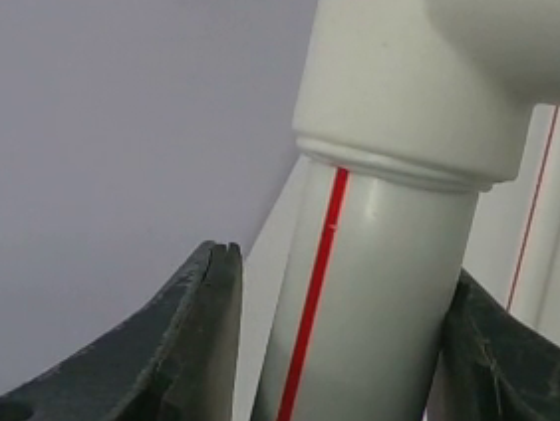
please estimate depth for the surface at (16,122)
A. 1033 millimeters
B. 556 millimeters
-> B
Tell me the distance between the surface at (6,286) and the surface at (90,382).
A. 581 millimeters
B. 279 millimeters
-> A
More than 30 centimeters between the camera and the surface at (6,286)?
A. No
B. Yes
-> B
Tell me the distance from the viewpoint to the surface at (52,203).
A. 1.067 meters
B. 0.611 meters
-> B
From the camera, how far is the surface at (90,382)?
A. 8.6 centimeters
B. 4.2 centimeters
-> A
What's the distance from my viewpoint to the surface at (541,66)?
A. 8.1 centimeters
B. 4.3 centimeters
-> A
